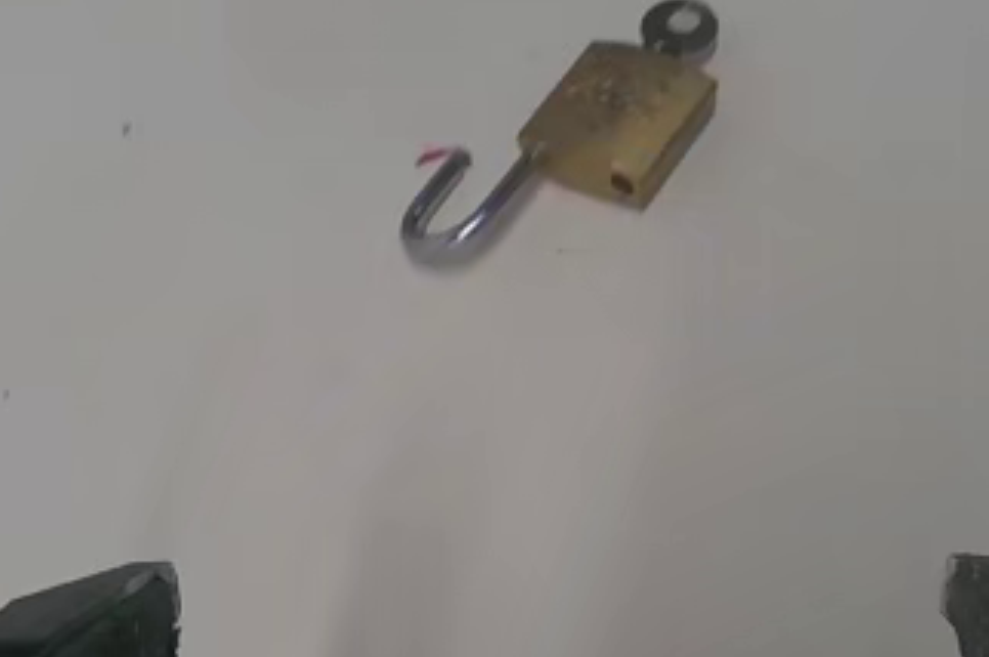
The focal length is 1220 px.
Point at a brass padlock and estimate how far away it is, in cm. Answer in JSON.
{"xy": [625, 115], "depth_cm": 19.1}
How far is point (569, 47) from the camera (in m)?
0.21
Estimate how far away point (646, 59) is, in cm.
19.5
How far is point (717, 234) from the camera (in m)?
0.18
